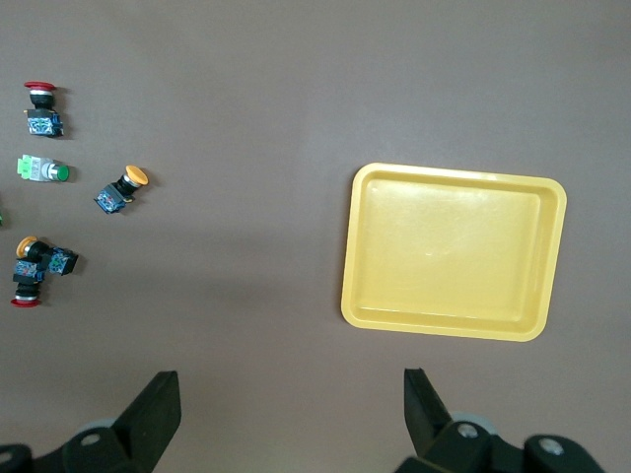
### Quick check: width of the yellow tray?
approximately 33.2 centimeters

